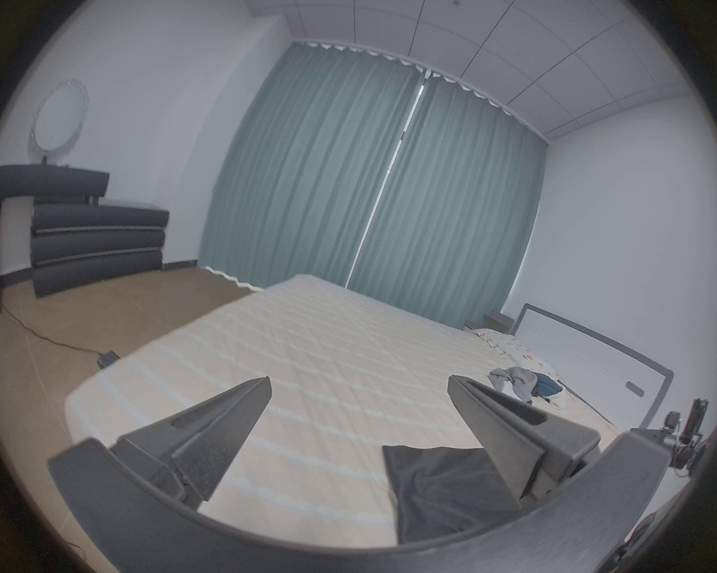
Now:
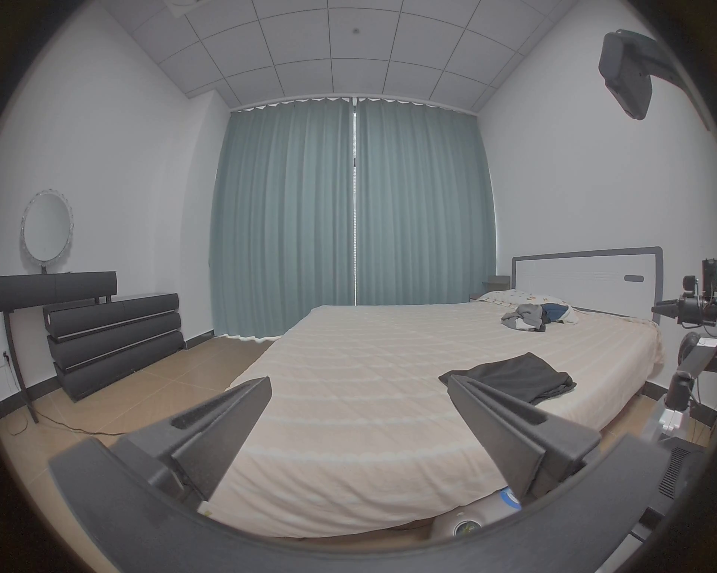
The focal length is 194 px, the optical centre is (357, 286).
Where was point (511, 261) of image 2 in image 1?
[522, 306]
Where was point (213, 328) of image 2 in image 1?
[197, 258]
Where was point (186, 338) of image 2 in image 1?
[165, 260]
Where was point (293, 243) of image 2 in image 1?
[305, 198]
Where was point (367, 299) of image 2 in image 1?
[360, 285]
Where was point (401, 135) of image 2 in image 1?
[463, 128]
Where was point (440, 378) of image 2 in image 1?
[383, 449]
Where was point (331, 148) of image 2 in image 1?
[383, 112]
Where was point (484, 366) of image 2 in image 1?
[444, 452]
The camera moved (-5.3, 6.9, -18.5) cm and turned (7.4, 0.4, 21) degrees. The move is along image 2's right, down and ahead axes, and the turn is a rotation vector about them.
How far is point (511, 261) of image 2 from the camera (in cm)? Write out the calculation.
Same point in image 1: (522, 306)
Lens distortion: too large to triangulate
Depth ≈ 175.0 cm
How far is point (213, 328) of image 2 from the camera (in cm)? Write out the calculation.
Same point in image 1: (197, 258)
Lens distortion: too large to triangulate
Depth ≈ 185.9 cm
